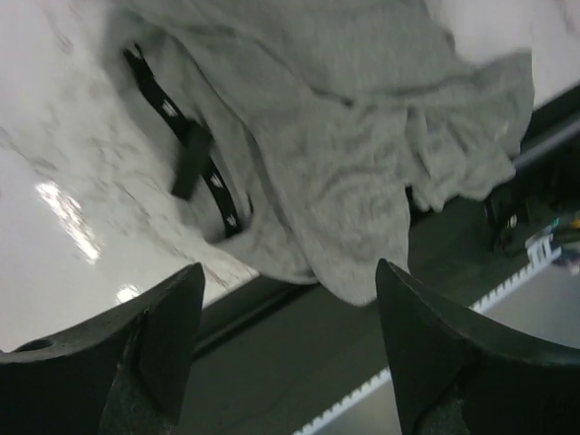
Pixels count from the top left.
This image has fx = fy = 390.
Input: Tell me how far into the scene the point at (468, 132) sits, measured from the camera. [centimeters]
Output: Approximately 33.3 centimeters.
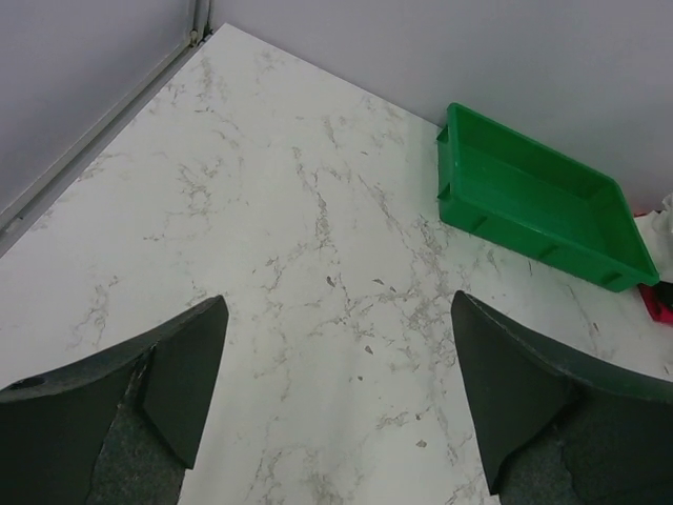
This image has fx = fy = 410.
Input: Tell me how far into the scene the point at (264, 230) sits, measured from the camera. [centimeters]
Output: Approximately 47.6 centimeters.
